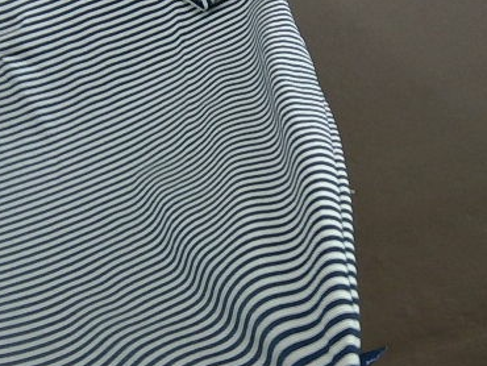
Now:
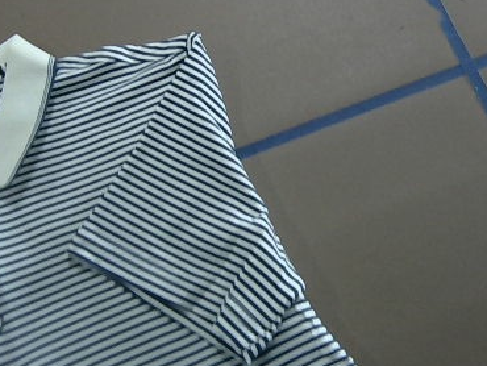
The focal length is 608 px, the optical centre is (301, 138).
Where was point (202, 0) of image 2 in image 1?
out of view
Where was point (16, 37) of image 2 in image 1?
out of view
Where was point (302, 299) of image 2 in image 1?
out of view
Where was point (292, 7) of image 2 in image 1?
out of view
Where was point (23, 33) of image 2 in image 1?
out of view
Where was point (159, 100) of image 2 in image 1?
out of view
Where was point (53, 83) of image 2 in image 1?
out of view
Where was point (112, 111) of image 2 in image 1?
out of view
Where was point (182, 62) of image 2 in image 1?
out of view
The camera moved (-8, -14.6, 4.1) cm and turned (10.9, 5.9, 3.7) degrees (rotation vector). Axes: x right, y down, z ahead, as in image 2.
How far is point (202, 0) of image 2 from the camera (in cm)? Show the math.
In image 1: out of view, so can't triangulate
Depth ≈ 51.3 cm
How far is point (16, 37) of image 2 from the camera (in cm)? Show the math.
In image 1: out of view, so can't triangulate
Depth ≈ 49.9 cm
